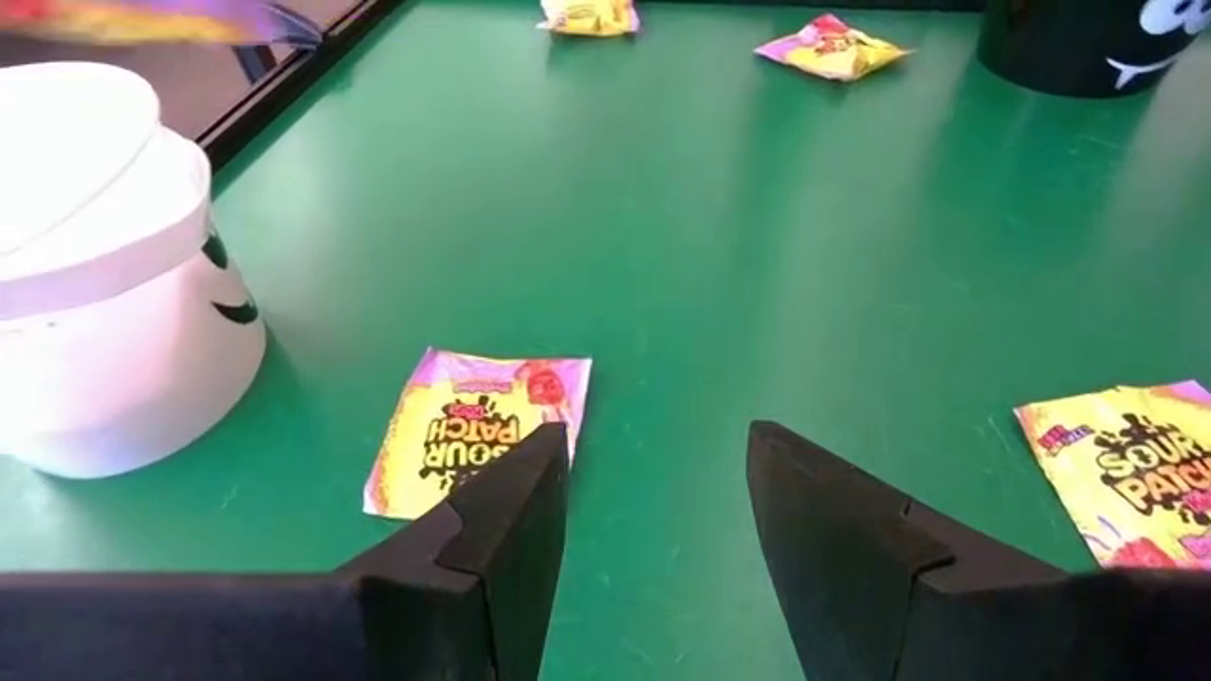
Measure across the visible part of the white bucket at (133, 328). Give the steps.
Actual size ≈ 15.8 cm
Edge pixels: (132, 74), (132, 468)
Size in the image = 468 - 74 = 394 px
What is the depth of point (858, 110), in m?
0.389
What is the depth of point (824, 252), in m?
0.309
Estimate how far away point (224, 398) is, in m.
0.270
